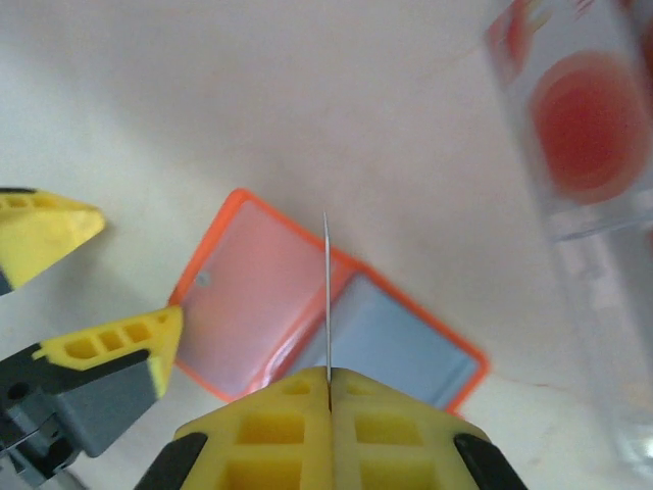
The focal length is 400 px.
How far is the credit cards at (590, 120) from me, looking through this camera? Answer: ~13.9 cm.
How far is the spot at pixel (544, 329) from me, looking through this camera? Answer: ~17.4 cm.
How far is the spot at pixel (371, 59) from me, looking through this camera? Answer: ~19.6 cm.
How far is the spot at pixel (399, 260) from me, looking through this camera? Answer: ~19.4 cm.
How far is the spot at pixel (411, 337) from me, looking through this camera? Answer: ~19.3 cm.
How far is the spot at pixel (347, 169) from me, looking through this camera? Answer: ~20.1 cm.
